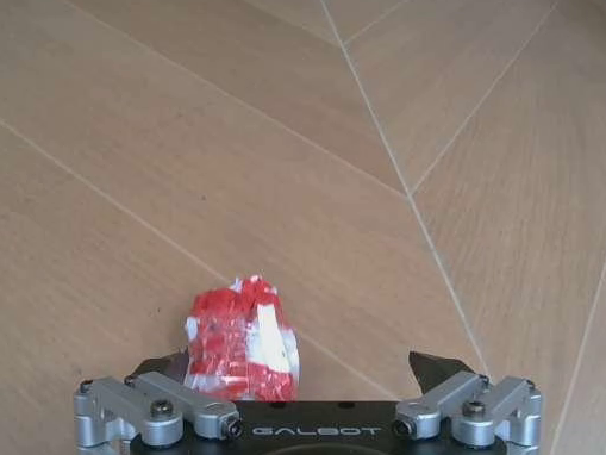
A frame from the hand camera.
nearest to cam (the point at (366,166)|the point at (331,251)): the point at (331,251)
the point at (405,248) depth (from camera): 29.4 cm
more distant: the point at (192,141) or the point at (20,440): the point at (192,141)
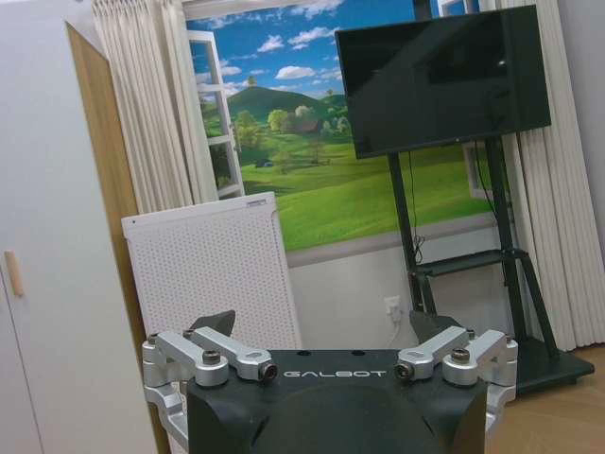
nearest to cam (the point at (276,219)|the point at (425,254)): the point at (276,219)
the point at (402,235) depth (from camera): 182.6 cm
more distant: the point at (142,199) or the point at (205,208): the point at (142,199)
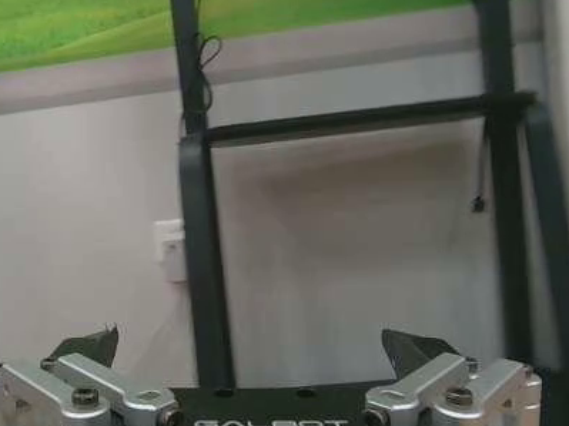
nearest to cam (the point at (442,87)|the point at (217,252)): the point at (217,252)
the point at (345,252) depth (from camera): 111.0 cm
